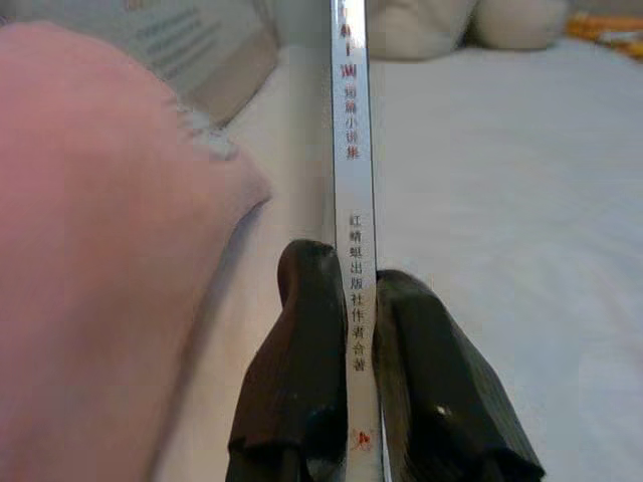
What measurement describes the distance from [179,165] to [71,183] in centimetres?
9.3

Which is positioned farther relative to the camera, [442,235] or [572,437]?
[442,235]

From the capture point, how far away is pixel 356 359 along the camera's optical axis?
89mm

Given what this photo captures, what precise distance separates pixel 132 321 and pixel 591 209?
1.487 feet

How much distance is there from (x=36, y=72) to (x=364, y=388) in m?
0.312

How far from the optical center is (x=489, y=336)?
308mm

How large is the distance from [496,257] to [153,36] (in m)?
0.539

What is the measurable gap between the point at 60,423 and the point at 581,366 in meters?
0.314

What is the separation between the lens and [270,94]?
835 millimetres

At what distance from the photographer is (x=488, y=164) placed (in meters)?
0.538

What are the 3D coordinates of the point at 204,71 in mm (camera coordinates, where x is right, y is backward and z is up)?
(-207, -707, 295)

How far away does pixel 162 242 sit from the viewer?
0.263 metres

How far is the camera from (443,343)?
6.7 cm

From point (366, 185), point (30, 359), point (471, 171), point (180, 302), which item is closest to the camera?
point (366, 185)

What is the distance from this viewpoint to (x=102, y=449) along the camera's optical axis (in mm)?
202

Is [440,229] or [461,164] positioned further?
[461,164]

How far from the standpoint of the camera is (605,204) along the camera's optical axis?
1.454ft

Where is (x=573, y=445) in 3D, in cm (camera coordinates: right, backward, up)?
(14.8, -24.2, -12.0)

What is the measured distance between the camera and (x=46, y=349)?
0.188 metres

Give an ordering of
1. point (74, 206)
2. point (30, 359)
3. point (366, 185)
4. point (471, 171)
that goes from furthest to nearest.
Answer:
point (471, 171) > point (74, 206) > point (30, 359) > point (366, 185)

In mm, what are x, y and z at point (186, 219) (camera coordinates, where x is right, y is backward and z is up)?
(-99, -294, 16)

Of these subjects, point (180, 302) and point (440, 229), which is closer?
point (180, 302)

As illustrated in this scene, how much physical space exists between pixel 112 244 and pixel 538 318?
1.004 ft
